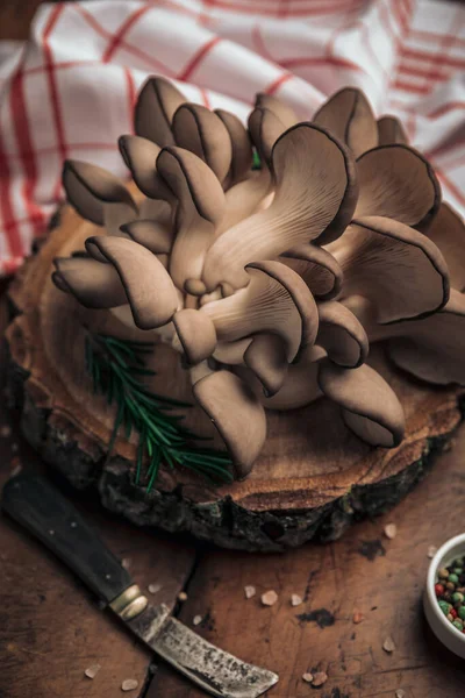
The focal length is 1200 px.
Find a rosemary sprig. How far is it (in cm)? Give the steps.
Position in the image: (147, 412)
Edges: (87, 334), (214, 481)
Apparent size = √((214 − 87)² + (481 − 334)²) = 194 px
Real size ≈ 8.1 cm
Distance = focal length × real size ÷ apparent size = 1200 × 8.1 ÷ 194 = 50.1 cm
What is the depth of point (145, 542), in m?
0.522
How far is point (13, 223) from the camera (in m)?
0.645
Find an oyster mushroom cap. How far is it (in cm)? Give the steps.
Position in the image: (291, 206)
Edges: (210, 290), (344, 147)
Apparent size = √((344 − 210)² + (290 − 147)²) = 196 px
Real size ≈ 7.9 cm
Distance = focal length × real size ÷ apparent size = 1200 × 7.9 ÷ 196 = 48.4 cm
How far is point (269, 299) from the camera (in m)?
0.473
